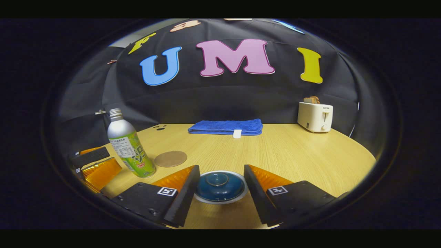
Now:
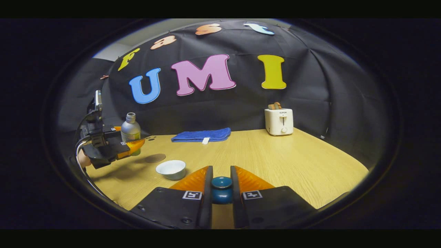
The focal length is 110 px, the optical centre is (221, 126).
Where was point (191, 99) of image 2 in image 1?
[217, 82]
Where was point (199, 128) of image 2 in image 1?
[221, 117]
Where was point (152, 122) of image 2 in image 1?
[163, 108]
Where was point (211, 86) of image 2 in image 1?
[245, 69]
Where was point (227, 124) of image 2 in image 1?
[257, 115]
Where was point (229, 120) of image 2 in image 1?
[259, 111]
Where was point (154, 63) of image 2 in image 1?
[173, 43]
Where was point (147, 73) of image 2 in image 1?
[164, 52]
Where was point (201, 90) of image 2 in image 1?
[232, 72]
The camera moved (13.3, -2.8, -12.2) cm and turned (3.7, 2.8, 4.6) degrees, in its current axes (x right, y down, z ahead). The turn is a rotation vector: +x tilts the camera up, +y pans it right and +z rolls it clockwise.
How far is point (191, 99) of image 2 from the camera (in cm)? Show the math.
Match in image 1: (217, 82)
Lens distortion: too large to triangulate
Depth ≈ 67.9 cm
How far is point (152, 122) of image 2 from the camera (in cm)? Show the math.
Match in image 1: (163, 108)
Lens distortion: too large to triangulate
Depth ≈ 78.8 cm
